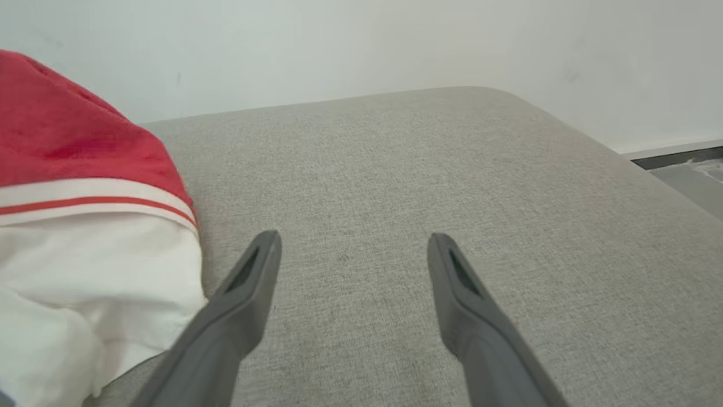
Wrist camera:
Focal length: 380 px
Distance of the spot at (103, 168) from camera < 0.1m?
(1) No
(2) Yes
(1)
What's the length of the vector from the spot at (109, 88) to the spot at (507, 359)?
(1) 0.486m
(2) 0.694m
(2)
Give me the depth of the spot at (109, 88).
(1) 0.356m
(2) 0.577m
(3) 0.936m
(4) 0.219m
(2)
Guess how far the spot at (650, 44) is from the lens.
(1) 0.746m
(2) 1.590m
(1)
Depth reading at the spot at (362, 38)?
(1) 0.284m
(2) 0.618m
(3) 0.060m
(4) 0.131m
(2)
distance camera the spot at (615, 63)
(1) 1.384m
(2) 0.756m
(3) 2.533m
(2)
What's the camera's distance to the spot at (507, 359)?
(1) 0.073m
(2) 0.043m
(1)
